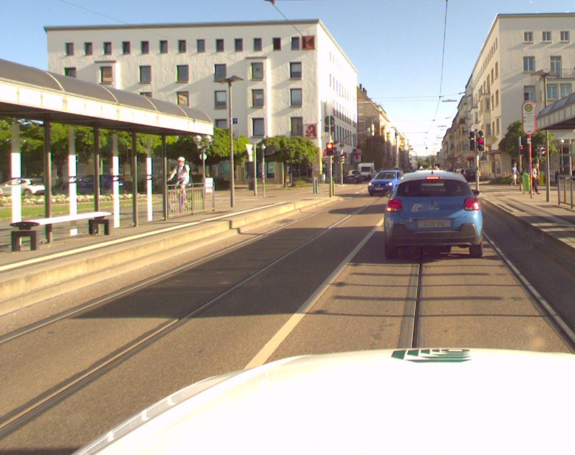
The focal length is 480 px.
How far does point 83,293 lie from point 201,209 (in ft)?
29.8

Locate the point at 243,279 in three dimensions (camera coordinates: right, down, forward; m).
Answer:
(-0.53, 0.72, 7.51)

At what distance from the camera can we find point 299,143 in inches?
1771

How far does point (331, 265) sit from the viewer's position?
311 inches

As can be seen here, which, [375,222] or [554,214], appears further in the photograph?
[375,222]

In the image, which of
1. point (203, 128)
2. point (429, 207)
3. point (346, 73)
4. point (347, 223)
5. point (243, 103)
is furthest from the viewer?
point (346, 73)

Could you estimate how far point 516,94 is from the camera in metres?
46.2

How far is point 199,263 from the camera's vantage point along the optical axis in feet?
30.1

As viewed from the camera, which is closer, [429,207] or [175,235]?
[429,207]

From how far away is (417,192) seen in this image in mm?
7676

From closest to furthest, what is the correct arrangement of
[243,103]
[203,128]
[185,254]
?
[185,254]
[203,128]
[243,103]

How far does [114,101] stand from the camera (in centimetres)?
991

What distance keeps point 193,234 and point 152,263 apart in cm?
202

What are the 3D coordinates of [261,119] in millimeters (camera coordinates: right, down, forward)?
(-2544, -11830, 55142)

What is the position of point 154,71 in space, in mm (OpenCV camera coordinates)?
(-13971, -17211, 57463)

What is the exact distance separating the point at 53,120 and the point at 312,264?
581 cm

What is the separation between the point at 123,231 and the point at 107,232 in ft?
1.22

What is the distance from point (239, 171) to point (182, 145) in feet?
36.1

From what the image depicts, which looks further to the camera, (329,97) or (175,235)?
(329,97)

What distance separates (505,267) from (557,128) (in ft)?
20.9

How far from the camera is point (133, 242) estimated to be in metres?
9.63

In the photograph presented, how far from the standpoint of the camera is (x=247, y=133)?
5523 cm

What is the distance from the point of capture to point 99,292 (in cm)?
745
